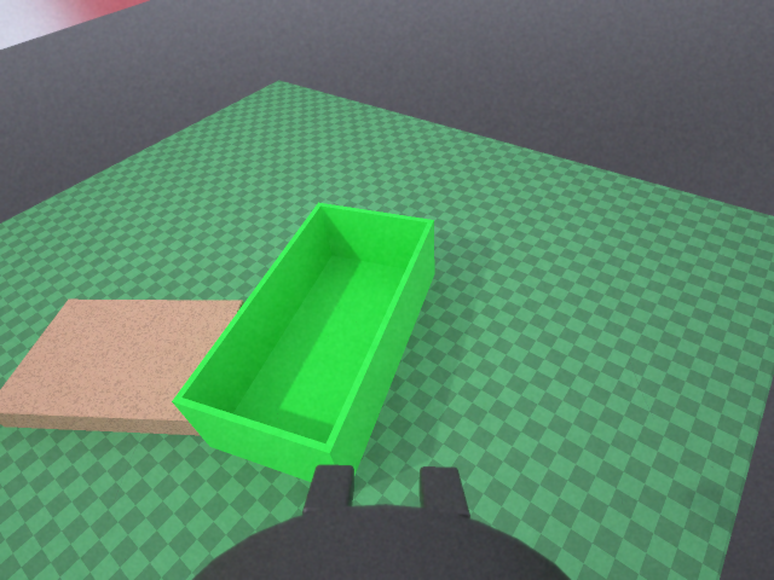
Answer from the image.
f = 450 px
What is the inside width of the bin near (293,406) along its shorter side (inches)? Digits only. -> 3.8
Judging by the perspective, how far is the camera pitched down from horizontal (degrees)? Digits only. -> 47
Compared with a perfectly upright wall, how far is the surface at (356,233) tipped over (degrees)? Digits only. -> 0
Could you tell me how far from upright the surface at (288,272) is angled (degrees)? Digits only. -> 0
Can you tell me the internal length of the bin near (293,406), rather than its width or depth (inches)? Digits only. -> 7.6
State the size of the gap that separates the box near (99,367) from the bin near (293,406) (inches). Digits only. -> 0.3
